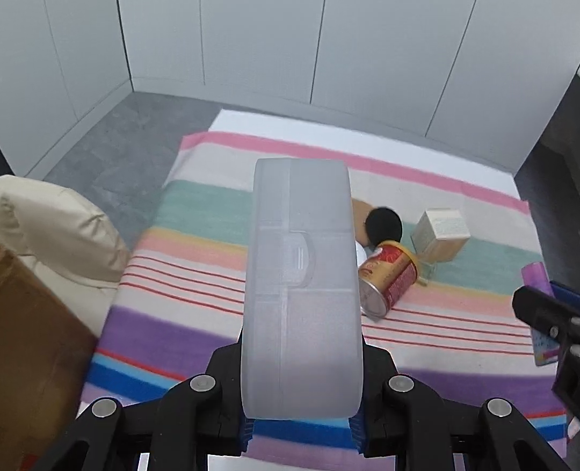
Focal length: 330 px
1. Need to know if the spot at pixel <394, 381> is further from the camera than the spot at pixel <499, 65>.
no
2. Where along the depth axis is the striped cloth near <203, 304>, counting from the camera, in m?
0.329
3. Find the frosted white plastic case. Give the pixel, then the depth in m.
<301, 283>, 0.079 metres
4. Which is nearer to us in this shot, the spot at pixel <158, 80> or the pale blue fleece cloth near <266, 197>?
pale blue fleece cloth not found
